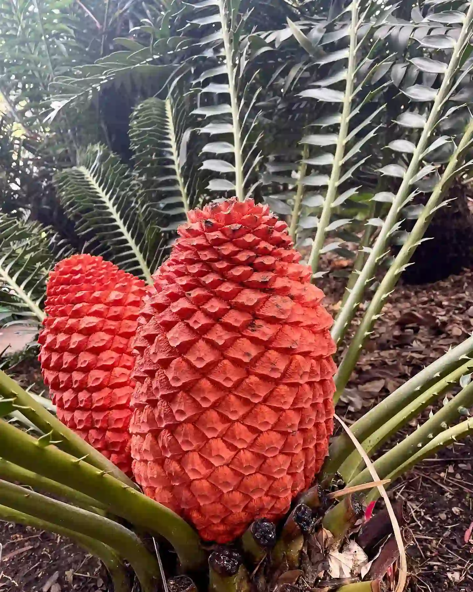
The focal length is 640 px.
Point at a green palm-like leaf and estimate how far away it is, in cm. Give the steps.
Location: (111, 211)
Edge pixels: (78, 154), (151, 281)
Apparent span = sqrt((151 - 78)^2 + (281 - 154)^2) = 146 px
Actual span ≈ 25.2 cm
Depth = focal length * actual span / apparent span = 640 * 25.2 / 146 = 110.5 cm
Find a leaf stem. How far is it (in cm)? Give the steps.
Location: (176, 155)
Edge pixels: (167, 98), (187, 216)
Apparent span = sqrt((187 - 167)^2 + (216 - 98)^2) = 120 px
Actual span ≈ 20.5 cm
Depth = focal length * actual span / apparent span = 640 * 20.5 / 120 = 109.3 cm
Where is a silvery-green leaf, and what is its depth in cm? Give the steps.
Location: (323, 94)
Edge pixels: (300, 92), (343, 97)
Apparent span = sqrt((343 - 300)^2 + (97 - 92)^2) = 43 px
Actual span ≈ 6.5 cm
Depth = focal length * actual span / apparent span = 640 * 6.5 / 43 = 96.7 cm
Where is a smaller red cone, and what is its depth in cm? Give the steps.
Location: (91, 350)
Edge pixels: (84, 254), (104, 455)
Apparent span = sqrt((104 - 84)^2 + (455 - 254)^2) = 202 px
Actual span ≈ 23.8 cm
Depth = focal length * actual span / apparent span = 640 * 23.8 / 202 = 75.4 cm
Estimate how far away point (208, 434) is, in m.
0.641
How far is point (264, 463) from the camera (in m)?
0.652
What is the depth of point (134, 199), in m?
1.103
